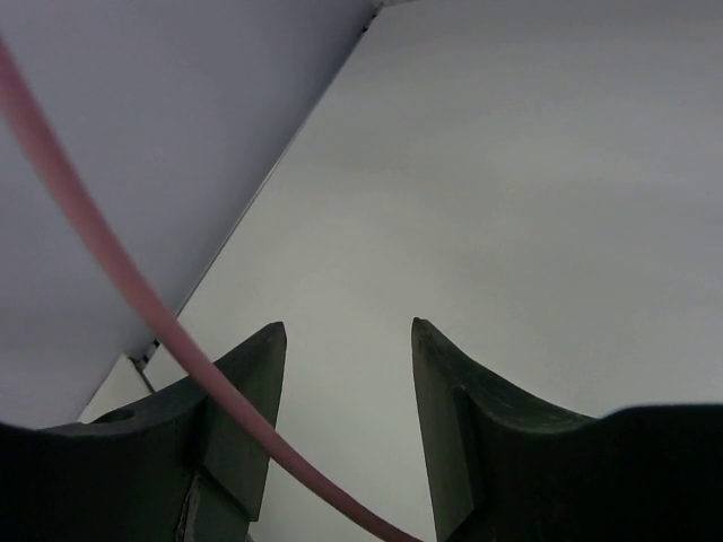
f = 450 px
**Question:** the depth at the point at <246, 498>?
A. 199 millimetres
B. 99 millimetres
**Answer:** B.

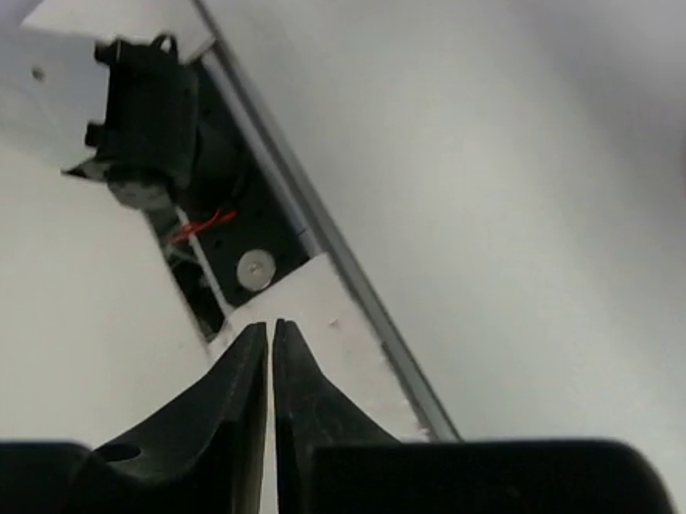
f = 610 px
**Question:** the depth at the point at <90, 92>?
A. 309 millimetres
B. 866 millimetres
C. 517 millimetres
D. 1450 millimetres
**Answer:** A.

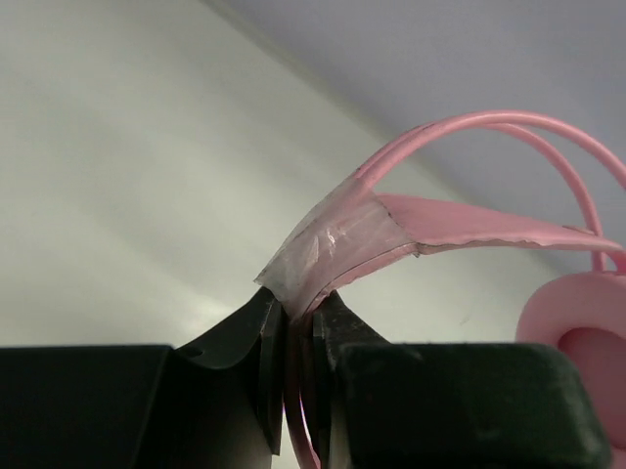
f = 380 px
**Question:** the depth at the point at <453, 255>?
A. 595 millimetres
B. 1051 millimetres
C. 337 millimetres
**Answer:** A.

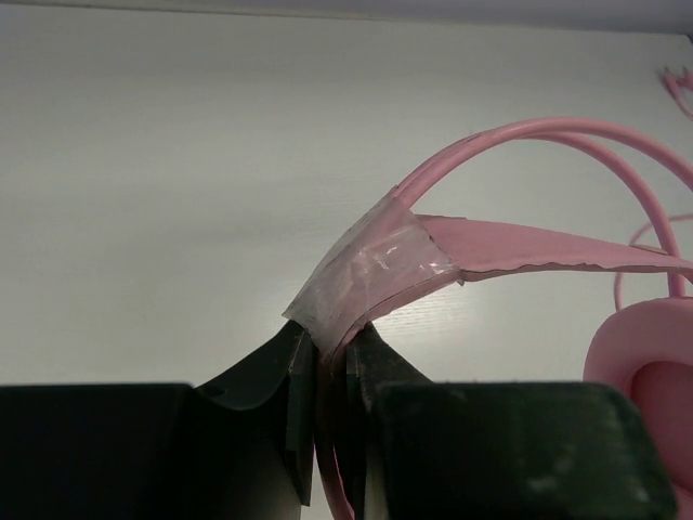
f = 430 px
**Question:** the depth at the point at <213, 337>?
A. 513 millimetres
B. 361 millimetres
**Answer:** B.

